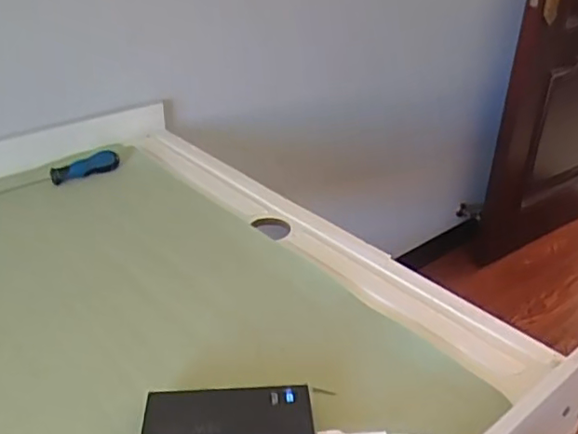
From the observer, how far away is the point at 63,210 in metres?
0.842

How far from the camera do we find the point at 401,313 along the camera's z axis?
64.2 centimetres

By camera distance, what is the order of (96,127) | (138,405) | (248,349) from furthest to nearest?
(96,127) → (248,349) → (138,405)

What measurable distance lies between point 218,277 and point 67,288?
0.181 m

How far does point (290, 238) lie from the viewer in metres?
0.771

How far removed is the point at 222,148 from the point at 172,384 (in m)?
0.846

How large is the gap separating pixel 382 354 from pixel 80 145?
66.2 centimetres

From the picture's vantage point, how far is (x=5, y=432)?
496mm

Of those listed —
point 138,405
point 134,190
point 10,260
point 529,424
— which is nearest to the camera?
point 529,424

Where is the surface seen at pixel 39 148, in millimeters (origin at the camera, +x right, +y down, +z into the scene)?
(-419, -115, 971)

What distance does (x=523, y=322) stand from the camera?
5.524 feet

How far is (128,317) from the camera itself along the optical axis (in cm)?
62.0

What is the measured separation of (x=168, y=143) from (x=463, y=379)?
0.661 meters

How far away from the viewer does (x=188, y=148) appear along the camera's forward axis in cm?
100.6

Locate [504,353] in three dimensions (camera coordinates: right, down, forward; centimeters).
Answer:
(21.5, 13.6, 59.1)

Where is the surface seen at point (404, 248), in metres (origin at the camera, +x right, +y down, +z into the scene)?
(0.386, 0.104, 1.970)

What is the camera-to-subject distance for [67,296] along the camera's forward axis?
2.186 ft

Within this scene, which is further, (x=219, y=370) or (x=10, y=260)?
(x=10, y=260)

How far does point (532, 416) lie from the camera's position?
1.537 ft

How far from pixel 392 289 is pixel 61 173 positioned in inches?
21.70

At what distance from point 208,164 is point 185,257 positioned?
0.278 metres

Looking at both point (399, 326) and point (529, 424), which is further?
point (399, 326)
